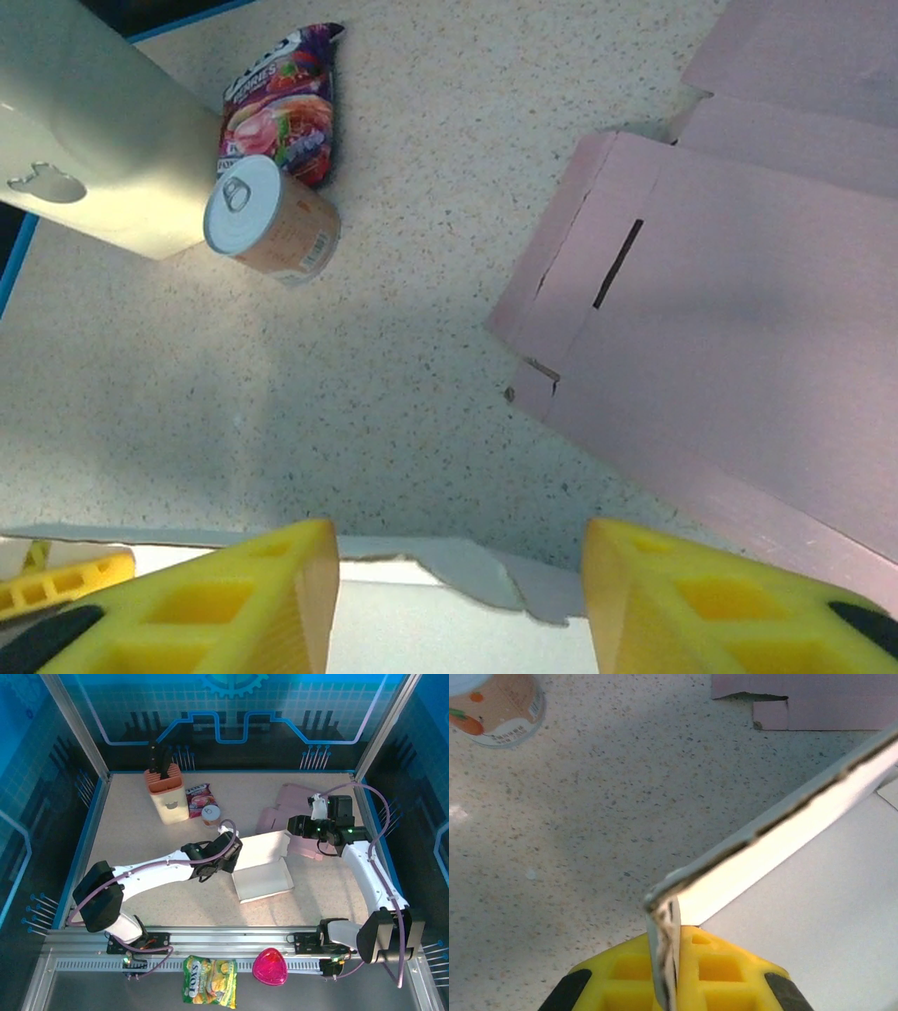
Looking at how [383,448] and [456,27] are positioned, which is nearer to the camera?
[383,448]

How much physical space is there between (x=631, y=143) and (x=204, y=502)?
375 millimetres

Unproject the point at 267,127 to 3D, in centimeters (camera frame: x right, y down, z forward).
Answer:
(-14.5, -17.1, 43.4)

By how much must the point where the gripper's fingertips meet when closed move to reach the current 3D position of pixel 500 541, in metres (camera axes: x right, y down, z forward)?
(0.025, 0.071, 0.198)

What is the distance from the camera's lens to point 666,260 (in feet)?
0.88

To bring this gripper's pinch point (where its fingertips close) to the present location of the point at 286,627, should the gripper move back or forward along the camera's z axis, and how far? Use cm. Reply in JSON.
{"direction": "back", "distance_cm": 2.3}

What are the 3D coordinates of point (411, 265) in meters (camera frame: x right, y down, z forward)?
(-0.026, -0.052, 0.371)

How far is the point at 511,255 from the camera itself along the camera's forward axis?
1.098 ft

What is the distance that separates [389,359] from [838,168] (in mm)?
256

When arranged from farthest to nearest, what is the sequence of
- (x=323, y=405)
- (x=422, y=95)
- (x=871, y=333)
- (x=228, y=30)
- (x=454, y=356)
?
(x=228, y=30), (x=422, y=95), (x=323, y=405), (x=454, y=356), (x=871, y=333)

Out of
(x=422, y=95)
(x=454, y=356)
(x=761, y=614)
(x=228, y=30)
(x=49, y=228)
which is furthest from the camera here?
(x=49, y=228)

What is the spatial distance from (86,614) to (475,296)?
28.9 centimetres

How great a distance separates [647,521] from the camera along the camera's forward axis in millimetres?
260

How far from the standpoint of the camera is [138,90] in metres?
0.41

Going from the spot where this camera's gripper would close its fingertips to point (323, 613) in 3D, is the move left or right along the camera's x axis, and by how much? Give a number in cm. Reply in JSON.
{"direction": "left", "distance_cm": 2.2}

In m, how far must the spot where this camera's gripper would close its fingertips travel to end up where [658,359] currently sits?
0.20

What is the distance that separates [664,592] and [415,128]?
39.1 centimetres

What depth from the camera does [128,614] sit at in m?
0.06

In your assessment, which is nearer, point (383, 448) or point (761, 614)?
point (761, 614)

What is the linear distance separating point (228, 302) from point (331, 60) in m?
0.23

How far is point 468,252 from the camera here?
0.35 m

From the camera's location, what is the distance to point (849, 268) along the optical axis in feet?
0.74

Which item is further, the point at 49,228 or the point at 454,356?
the point at 49,228

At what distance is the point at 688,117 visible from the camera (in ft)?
0.93

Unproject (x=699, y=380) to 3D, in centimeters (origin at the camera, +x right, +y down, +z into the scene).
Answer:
(11.5, 1.8, 25.3)

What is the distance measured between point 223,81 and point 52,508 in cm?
44.2

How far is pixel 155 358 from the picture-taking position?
18.99 inches
